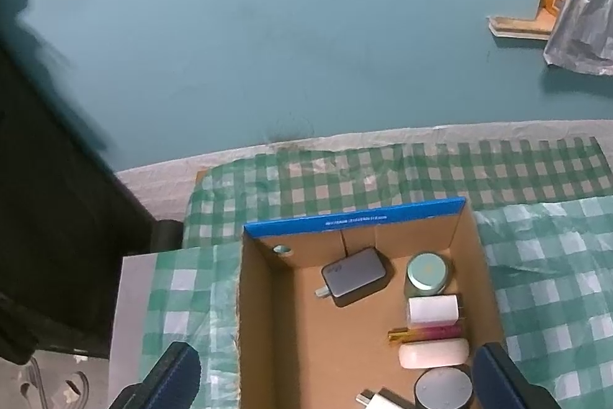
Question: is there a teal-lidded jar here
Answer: Yes.

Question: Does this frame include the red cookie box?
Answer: No.

